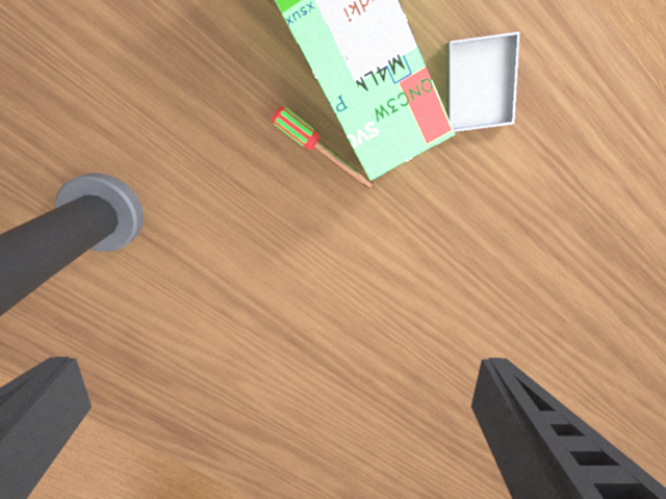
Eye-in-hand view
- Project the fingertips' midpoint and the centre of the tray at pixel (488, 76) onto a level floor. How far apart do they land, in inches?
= 7.4
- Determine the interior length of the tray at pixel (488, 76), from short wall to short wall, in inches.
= 3.2
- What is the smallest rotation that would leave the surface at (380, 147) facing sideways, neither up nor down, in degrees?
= 90
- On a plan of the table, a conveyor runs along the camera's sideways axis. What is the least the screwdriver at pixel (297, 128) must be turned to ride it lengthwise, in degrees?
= 37
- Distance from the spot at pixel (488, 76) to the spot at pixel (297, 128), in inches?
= 8.1
